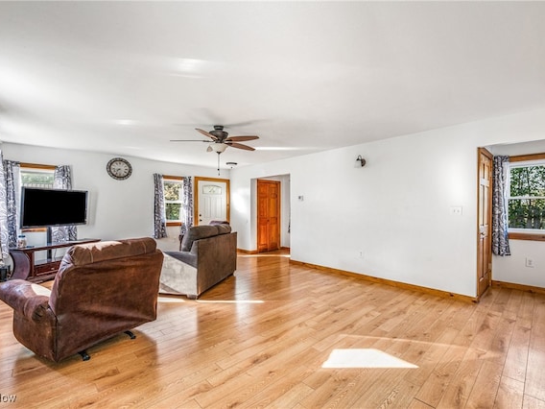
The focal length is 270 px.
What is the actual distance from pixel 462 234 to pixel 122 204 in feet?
20.9

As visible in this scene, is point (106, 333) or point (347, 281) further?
point (347, 281)

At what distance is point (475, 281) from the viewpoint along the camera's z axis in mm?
3623

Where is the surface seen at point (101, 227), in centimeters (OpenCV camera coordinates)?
(-363, 47, 566)

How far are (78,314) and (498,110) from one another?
15.8 feet

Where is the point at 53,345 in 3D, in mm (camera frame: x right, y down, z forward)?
(-1692, 1082, 2059)

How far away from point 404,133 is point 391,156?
1.35 ft

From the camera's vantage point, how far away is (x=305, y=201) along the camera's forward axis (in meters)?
5.88

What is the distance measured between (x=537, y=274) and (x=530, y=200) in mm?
1133

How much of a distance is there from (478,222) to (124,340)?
443 centimetres

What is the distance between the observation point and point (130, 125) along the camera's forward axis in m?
3.72

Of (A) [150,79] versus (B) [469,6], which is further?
(A) [150,79]

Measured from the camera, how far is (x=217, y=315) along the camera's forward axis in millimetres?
3206

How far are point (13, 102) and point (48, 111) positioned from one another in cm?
32

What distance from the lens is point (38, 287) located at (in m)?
2.42

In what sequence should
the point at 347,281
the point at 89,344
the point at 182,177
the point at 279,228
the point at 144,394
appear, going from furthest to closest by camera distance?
the point at 279,228 → the point at 182,177 → the point at 347,281 → the point at 89,344 → the point at 144,394

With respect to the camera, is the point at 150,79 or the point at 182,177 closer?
the point at 150,79

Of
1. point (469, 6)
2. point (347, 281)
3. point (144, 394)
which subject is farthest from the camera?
point (347, 281)

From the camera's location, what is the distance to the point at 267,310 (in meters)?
3.34

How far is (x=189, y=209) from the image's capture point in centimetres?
693

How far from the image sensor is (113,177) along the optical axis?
5.81m

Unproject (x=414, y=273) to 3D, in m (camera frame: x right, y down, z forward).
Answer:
(2.19, 1.06, 4.21)

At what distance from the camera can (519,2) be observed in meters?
1.53
